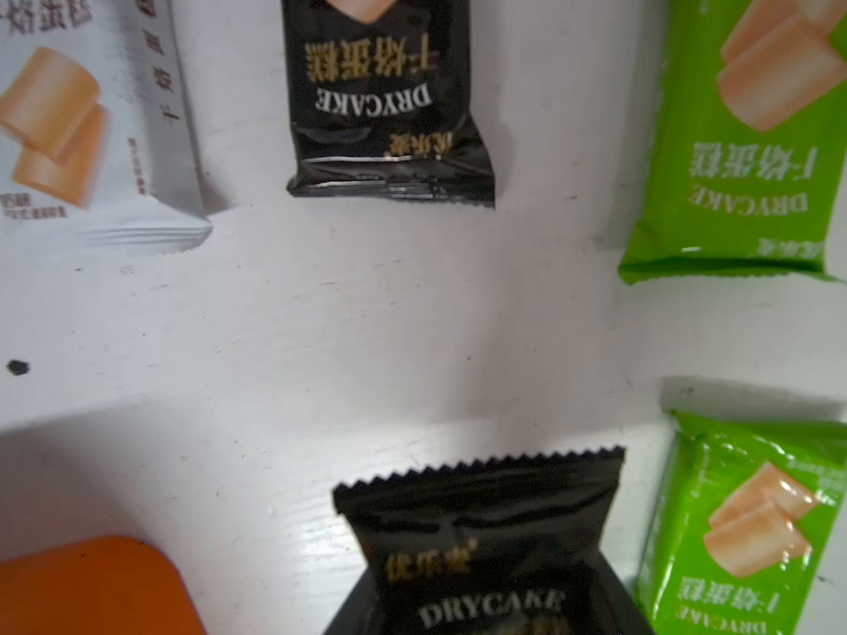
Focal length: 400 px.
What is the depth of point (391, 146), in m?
0.097
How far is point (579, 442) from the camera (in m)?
0.125
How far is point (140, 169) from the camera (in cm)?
10.0
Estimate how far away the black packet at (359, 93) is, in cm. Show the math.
True size ~ 4.4 cm
Opposite edges: (288, 96), (470, 89)
Size in pixels = sqrt((470 - 288)**2 + (96 - 89)**2) = 182 px
Distance from the camera = focal length * true size / size in pixels = 400 * 4.4 / 182 = 9.7 cm
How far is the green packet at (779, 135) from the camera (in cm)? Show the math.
True size ~ 4.4 cm
Opposite edges: (660, 112), (846, 149)
Size in pixels = sqrt((846 - 660)**2 + (149 - 112)**2) = 190 px
Distance from the camera = focal length * true size / size in pixels = 400 * 4.4 / 190 = 9.3 cm
